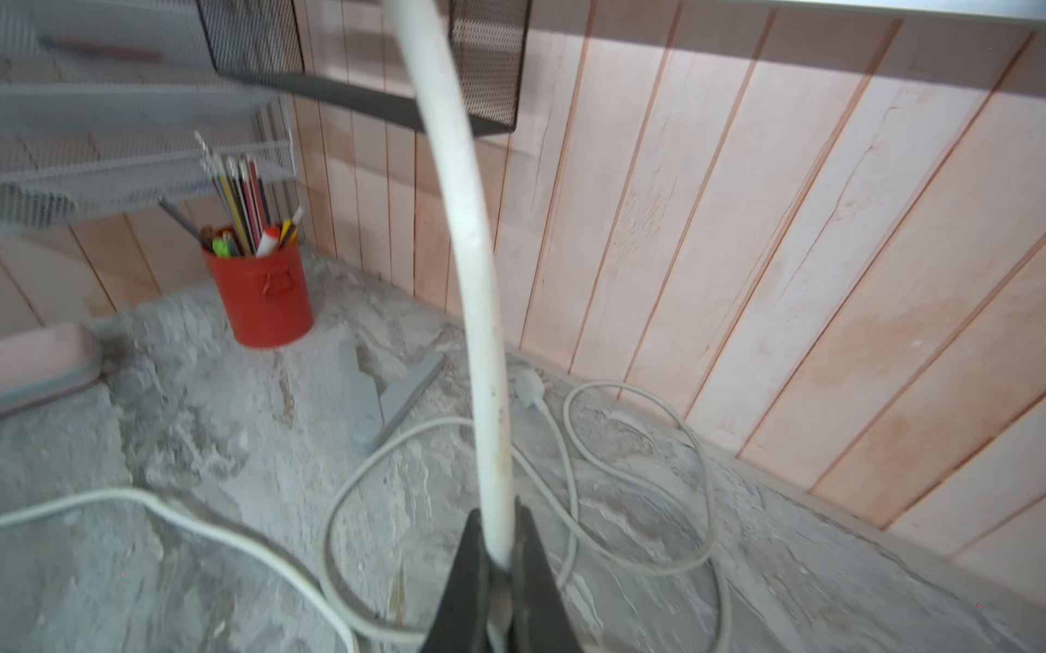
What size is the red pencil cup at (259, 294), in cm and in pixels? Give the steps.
Real size ≈ 10.8 cm
Edge pixels: (252, 256), (271, 347)
Apparent size = sqrt((271 - 252)^2 + (347 - 256)^2) = 93 px
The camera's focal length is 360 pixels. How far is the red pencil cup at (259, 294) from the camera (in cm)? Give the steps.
Distance from the camera = focal length * real size / apparent size = 360 * 10.8 / 93 = 41.8 cm
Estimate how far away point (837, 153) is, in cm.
28.8
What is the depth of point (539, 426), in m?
0.398
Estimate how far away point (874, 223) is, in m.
0.292
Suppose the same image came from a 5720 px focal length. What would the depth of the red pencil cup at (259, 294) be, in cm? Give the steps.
Distance from the camera = focal length * real size / apparent size = 5720 * 10.8 / 93 = 664.3 cm
